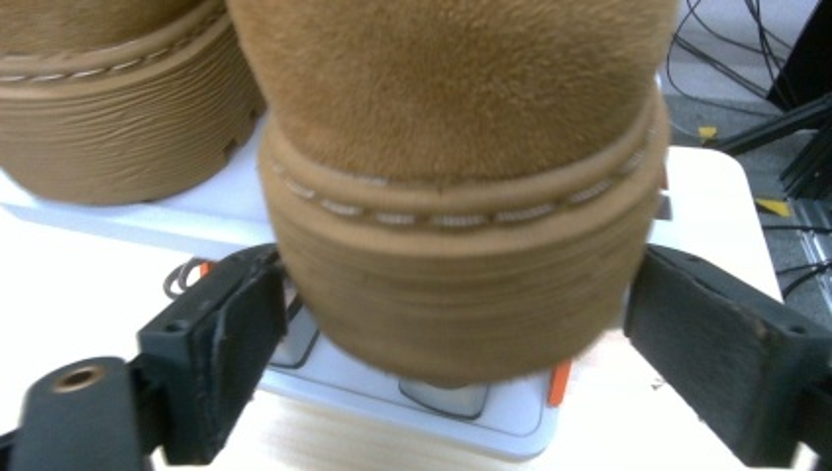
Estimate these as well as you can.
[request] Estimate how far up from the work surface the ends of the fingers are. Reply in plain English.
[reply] The tool tip's height over the work surface is 177 mm.
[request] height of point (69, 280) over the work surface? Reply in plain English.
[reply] Measured up from the work surface, point (69, 280) is at 0 mm.
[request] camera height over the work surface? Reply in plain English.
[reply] The lens's height over the work surface is 271 mm.
